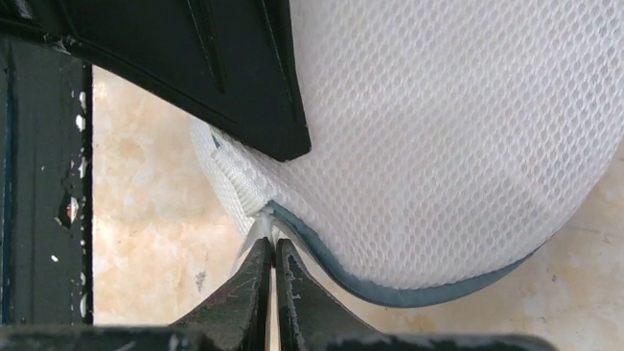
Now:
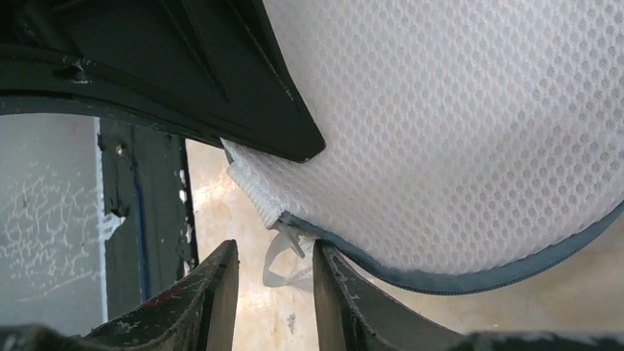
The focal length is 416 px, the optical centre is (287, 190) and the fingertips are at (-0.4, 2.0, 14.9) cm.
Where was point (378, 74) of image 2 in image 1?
[379, 88]
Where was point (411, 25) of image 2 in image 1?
[423, 50]
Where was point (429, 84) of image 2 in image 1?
[419, 111]
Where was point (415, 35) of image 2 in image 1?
[423, 60]
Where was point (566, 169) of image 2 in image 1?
[504, 217]
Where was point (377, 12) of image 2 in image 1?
[397, 25]
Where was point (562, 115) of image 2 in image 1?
[514, 171]
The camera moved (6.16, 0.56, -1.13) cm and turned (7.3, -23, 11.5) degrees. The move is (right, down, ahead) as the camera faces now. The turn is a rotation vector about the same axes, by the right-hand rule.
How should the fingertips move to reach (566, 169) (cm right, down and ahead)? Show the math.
Same point in image 1: (504, 217)
Lens distortion: small
Corrected for the turn = (504, 217) rotated by (-7.3, 23, -11.5) degrees = (805, 209)
Parallax in x = 805 - 566 = 239 px
Pixels from centre = 805 - 287 = 518 px
Depth = (focal length × move right - pixels from centre × move ahead) / parallax = (416 × 6.16 - 518 × (-1.13)) / 239 = (2562.56 - (-585.34)) / 239 = 3147.9 / 239 = 13.2 cm
Right of the camera = (x - centre x) × depth / focal length = (566 - 287) × 13.2 / 416 = 8.9 cm
Down from the camera = (y - centre y) × depth / focal length = (169 - 190) × 13.2 / 416 = -0.7 cm
From the fingertips = (right, down, depth) - fingertips = (8.9, -0.7, 13.2) - (-0.4, 2.0, 14.9) = (9.3, -2.7, -1.7) cm
Would the fingertips close on that exact spot? no
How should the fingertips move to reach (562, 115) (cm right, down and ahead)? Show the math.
Same point in image 1: (514, 171)
Lens distortion: small
Corrected for the turn = (514, 171) rotated by (-7.3, 23, -11.5) degrees = (800, 143)
Parallax in x = 800 - 562 = 238 px
Pixels from centre = 800 - 287 = 513 px
Depth = (focal length × move right - pixels from centre × move ahead) / parallax = (416 × 6.16 - 513 × (-1.13)) / 238 = (2562.56 - (-579.69)) / 238 = 3142.25 / 238 = 13.2 cm
Right of the camera = (x - centre x) × depth / focal length = (562 - 287) × 13.2 / 416 = 8.7 cm
Down from the camera = (y - centre y) × depth / focal length = (115 - 190) × 13.2 / 416 = -2.4 cm
From the fingertips = (right, down, depth) - fingertips = (8.7, -2.4, 13.2) - (-0.4, 2.0, 14.9) = (9.1, -4.4, -1.7) cm
Would the fingertips close on that exact spot? no
